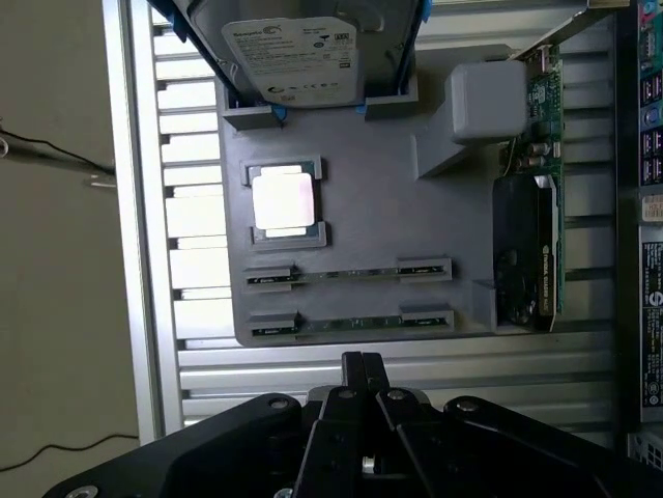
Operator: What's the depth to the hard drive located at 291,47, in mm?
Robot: 199 millimetres
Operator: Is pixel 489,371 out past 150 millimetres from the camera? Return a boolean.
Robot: true
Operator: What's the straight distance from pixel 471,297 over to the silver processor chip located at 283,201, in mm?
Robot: 155 millimetres
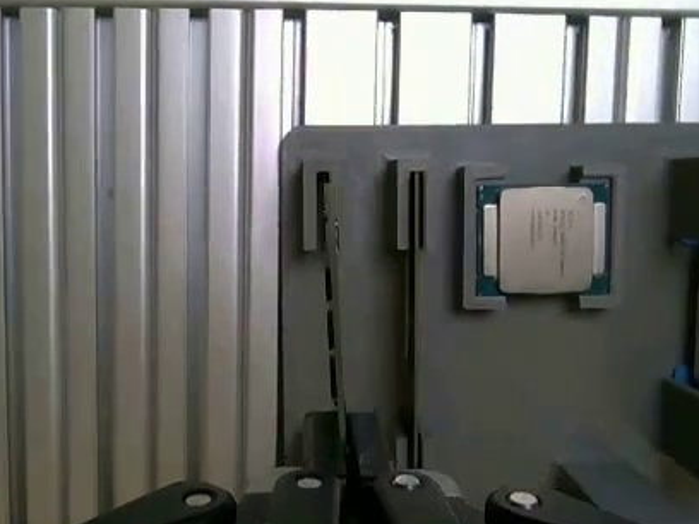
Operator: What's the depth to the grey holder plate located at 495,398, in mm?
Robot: 297 millimetres
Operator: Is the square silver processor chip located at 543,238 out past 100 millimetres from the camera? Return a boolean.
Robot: true
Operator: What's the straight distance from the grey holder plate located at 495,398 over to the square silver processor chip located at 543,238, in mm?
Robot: 72 millimetres
